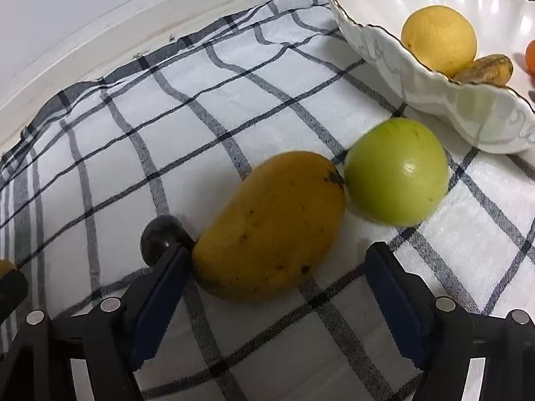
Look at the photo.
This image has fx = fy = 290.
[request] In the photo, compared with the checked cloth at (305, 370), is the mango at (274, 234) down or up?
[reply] Up
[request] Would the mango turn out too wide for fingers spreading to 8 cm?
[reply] No
